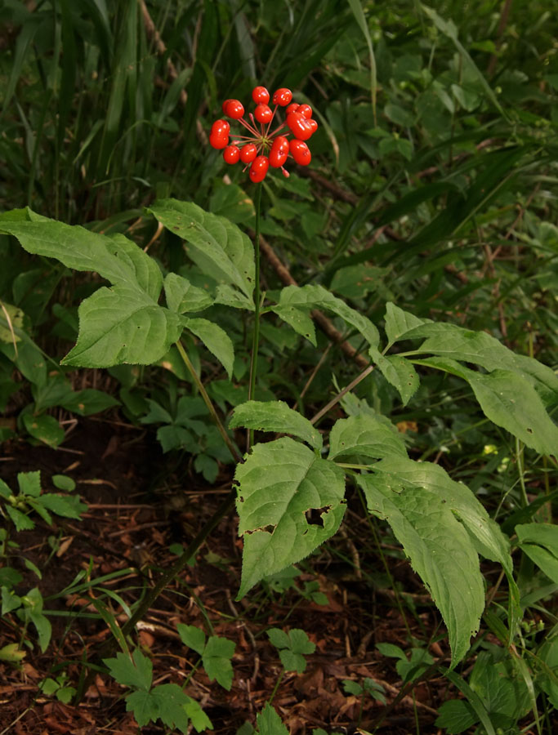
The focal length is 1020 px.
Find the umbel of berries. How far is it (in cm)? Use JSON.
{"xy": [265, 132], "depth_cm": 63.2}
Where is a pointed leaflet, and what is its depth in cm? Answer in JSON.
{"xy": [434, 553], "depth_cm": 56.0}
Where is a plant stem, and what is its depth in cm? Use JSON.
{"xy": [256, 308], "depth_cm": 65.6}
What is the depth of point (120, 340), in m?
0.581
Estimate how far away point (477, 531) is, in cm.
59.2
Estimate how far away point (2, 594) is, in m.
0.769
